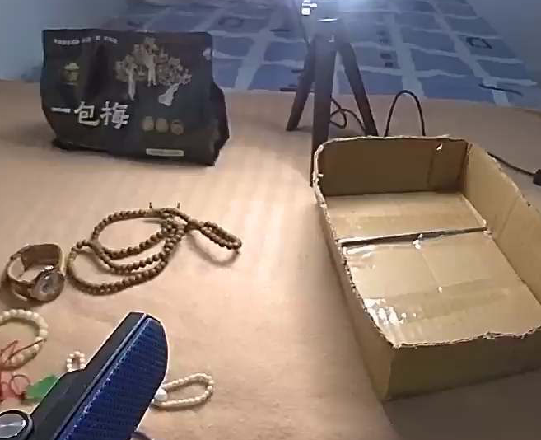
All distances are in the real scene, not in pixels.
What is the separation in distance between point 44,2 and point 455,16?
3.457ft

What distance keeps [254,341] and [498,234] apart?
0.797ft

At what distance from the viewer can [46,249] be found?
431 millimetres

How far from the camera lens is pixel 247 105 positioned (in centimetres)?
69.9

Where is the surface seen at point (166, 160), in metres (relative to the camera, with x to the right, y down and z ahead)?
(-0.122, -0.066, 0.579)

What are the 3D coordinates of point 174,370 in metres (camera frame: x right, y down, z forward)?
(-0.071, 0.106, 0.346)

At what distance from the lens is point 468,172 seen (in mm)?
488

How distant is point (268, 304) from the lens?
39.7cm

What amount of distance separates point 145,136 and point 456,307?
0.38 metres

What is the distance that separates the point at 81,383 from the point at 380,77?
0.81 m

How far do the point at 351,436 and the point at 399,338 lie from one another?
8.7 centimetres

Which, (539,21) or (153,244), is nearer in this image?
(153,244)

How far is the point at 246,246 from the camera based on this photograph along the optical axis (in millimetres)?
455

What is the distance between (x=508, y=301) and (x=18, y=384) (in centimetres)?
38.5

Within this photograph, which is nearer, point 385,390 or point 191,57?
point 385,390

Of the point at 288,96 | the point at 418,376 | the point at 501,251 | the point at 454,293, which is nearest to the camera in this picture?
the point at 418,376

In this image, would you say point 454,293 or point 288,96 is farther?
point 288,96

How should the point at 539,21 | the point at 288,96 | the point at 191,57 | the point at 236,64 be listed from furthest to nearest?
the point at 539,21 > the point at 236,64 > the point at 288,96 > the point at 191,57

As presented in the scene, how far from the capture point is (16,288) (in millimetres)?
394

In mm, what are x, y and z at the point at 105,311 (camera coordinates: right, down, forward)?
(-134, 74, 390)

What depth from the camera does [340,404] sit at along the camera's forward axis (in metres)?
0.32

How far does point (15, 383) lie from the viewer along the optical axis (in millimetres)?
330

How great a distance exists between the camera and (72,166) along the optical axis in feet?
1.86
